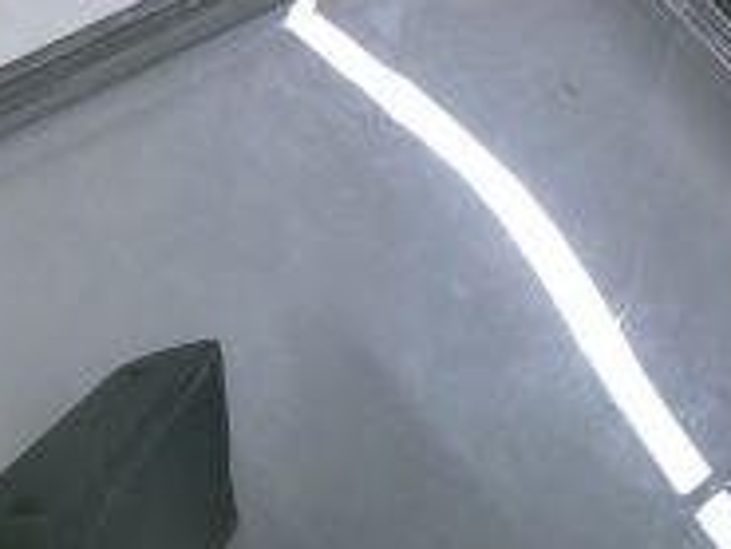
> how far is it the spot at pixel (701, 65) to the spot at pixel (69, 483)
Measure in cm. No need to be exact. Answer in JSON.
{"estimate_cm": 11}
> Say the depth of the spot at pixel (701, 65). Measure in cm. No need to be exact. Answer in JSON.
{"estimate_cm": 13}
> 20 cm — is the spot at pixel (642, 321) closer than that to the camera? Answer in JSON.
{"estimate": true}
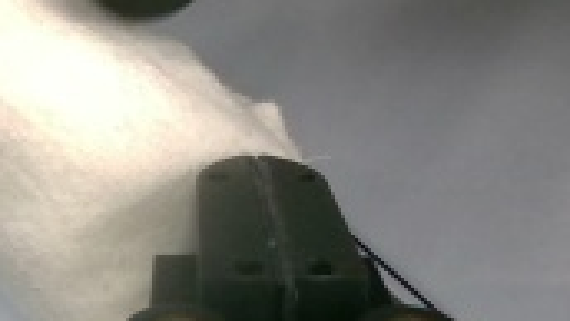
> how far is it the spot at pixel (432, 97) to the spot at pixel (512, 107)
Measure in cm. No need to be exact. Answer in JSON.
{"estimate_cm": 2}
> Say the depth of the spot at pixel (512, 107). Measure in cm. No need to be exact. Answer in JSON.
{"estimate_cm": 17}
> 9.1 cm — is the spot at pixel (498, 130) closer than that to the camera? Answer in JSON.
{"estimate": false}
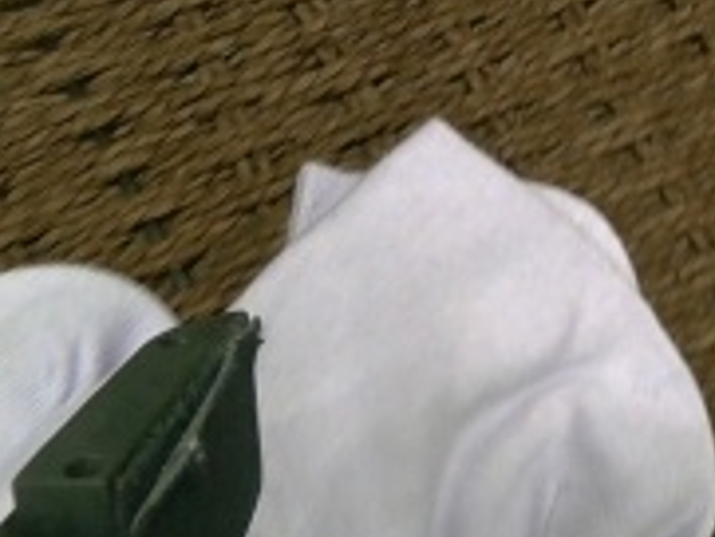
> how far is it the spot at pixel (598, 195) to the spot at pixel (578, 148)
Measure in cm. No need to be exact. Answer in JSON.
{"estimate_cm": 1}
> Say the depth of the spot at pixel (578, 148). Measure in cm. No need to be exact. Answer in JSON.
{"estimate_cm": 18}
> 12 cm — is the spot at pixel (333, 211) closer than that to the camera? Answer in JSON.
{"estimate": false}
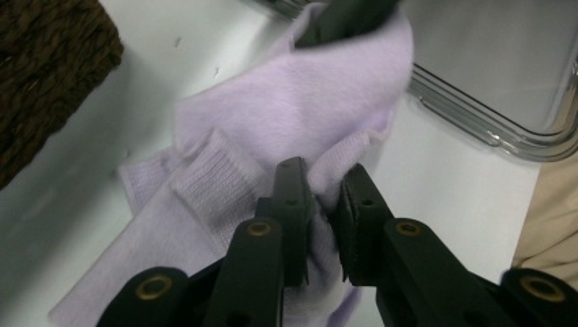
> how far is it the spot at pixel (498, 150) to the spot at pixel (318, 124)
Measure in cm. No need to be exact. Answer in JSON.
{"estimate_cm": 10}
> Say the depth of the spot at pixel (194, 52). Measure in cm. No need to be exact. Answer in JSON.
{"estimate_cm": 13}
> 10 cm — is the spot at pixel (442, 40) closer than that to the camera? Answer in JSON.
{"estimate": false}
